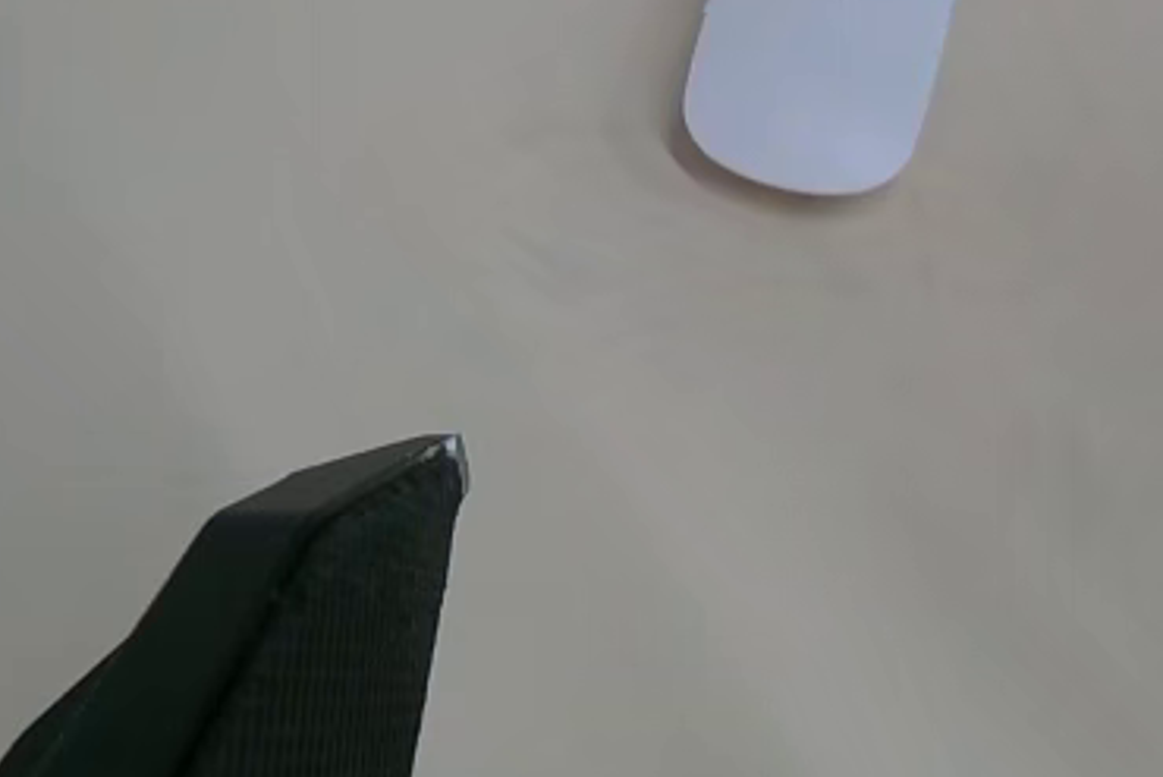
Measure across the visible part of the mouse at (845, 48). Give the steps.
True span ≈ 5.6 cm
Endpoints: (706, 10), (936, 73)
Apparent span = √((936 - 706)² + (73 - 10)²) = 238 px
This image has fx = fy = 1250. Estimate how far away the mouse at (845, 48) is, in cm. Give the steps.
Distance = focal length · true span / apparent span = 1250 · 5.6 / 238 = 29.4 cm
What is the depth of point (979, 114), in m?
0.283
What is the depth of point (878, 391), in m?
0.227
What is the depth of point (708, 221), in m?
0.251
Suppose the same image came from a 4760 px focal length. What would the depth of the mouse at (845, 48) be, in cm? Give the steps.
Distance = focal length · true span / apparent span = 4760 · 5.6 / 238 = 112.0 cm
